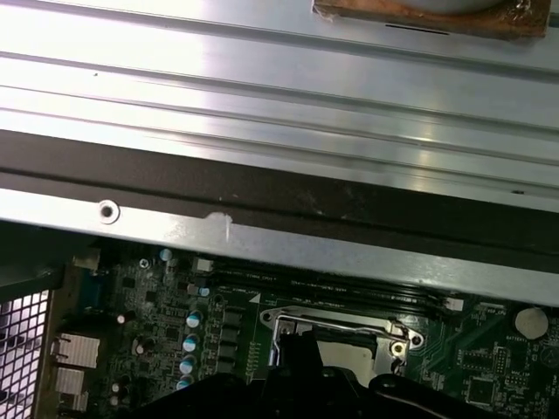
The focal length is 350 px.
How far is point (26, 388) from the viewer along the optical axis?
17.7 cm

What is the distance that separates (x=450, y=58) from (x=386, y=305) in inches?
6.94

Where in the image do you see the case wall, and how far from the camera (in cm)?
[263, 236], 6.9 cm

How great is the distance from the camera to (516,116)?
0.795 ft

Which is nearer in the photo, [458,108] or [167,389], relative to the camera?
[167,389]

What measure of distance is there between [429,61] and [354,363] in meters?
0.21

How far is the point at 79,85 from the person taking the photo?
0.25 m

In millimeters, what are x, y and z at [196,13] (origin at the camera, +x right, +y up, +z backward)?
(-57, 140, -241)

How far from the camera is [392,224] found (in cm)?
6.8

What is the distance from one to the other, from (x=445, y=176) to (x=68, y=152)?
240 millimetres

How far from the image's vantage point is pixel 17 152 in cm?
7.0

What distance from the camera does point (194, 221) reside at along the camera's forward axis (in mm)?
70

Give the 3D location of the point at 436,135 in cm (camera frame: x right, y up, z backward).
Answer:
(11.2, 5.5, -24.4)

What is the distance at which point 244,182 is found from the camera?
0.07 m

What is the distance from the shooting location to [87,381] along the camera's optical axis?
0.645ft

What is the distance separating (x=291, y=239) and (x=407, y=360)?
187mm

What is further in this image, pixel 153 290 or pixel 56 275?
pixel 153 290

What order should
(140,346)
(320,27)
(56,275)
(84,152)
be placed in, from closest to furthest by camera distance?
(84,152)
(56,275)
(140,346)
(320,27)
